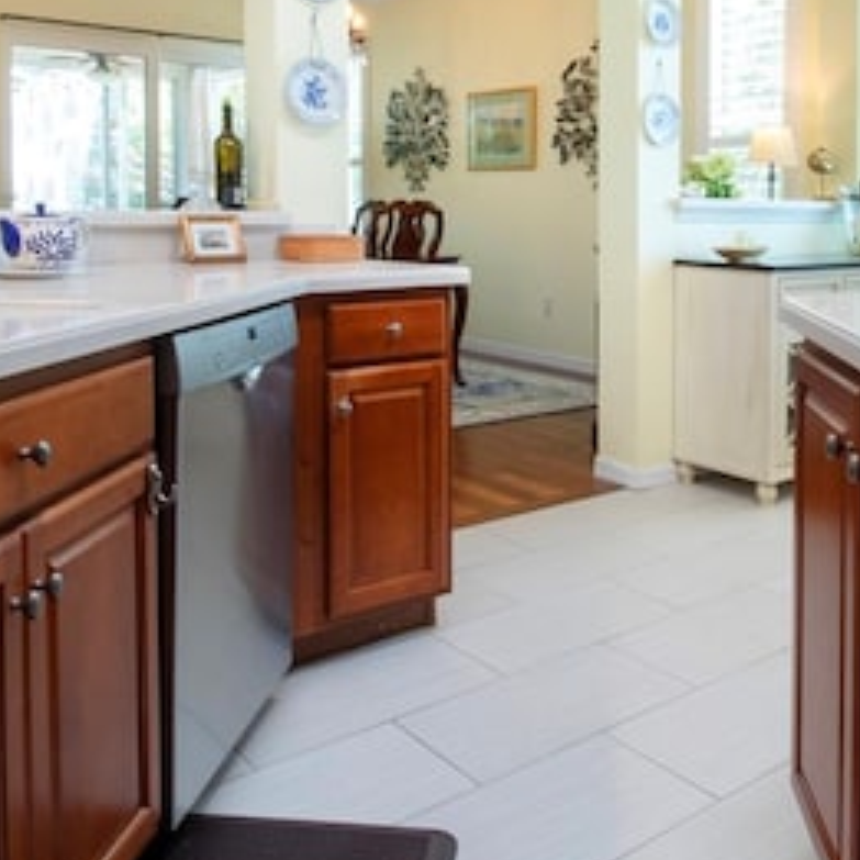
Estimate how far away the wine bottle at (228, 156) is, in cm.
299.6
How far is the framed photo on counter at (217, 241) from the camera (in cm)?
243.0
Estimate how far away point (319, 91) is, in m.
2.686
